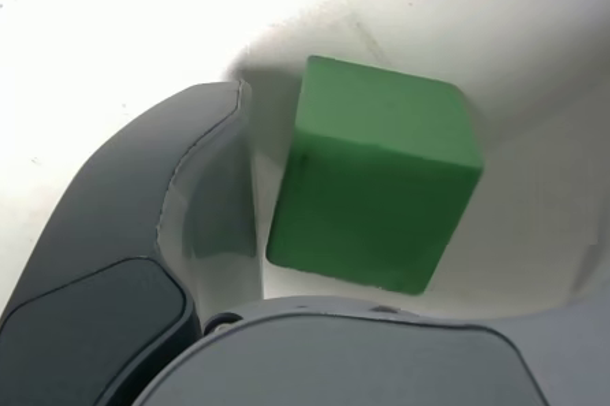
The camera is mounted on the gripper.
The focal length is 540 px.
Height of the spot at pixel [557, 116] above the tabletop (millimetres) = 0
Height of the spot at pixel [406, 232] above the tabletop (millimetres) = 41
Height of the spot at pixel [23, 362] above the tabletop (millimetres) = 100
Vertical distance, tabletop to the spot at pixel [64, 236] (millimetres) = 79
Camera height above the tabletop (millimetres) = 134
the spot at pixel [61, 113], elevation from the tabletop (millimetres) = 0
